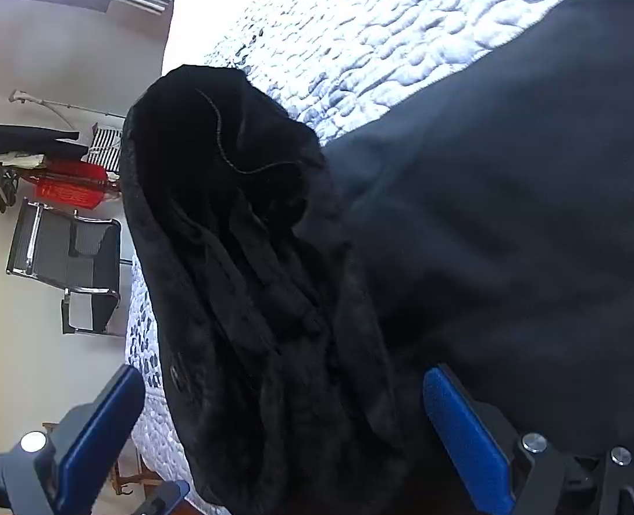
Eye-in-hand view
**Question:** What's the z-distance of the surface at (358, 372) from the camera? No need to be exact.
**Answer:** 10 cm

**Question:** Looking at this photo, is the surface at (414, 176) or the surface at (37, 368) farther from where the picture was taken?
**Answer:** the surface at (37, 368)

**Question:** what depth is the surface at (370, 236) at
No need to be exact.
**Answer:** 12 cm

**Question:** How far is the surface at (64, 75) from where the picture was taken? No need to be exact.
**Answer:** 175 cm

**Question:** Let me know whether the surface at (465, 308) is farther from the camera than 6 cm. Reply YES or NO.
**Answer:** YES

